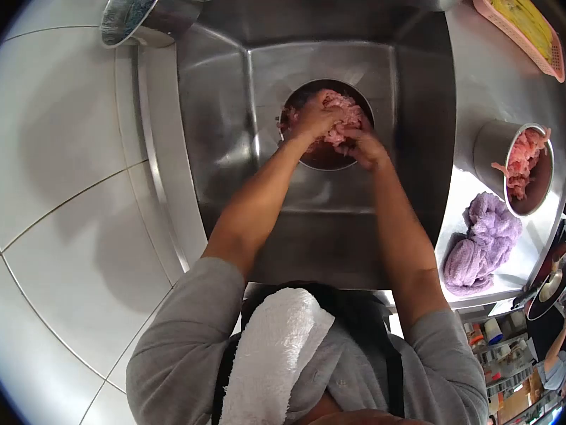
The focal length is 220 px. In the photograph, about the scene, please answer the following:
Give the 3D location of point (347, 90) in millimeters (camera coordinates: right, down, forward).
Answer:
(145, -280, 426)

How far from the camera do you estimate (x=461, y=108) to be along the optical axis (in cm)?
19.5

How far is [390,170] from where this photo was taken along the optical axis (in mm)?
344

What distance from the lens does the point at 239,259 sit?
0.316 metres

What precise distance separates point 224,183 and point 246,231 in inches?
5.88

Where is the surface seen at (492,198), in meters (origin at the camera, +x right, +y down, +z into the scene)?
(0.336, -0.023, 0.225)

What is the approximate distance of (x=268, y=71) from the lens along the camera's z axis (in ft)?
1.648

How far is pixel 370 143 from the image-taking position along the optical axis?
1.168 feet

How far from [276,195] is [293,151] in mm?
83

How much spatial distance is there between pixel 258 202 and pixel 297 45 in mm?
439

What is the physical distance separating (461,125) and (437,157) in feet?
0.631

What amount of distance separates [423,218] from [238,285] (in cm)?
43.0

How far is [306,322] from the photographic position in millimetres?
176

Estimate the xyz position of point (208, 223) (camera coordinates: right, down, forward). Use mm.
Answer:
(-139, 20, 389)

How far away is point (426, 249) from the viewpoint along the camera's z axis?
10.83 inches

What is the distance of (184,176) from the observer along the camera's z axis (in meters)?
0.340

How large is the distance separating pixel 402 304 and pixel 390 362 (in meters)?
0.112

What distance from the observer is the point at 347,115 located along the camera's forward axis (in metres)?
0.401
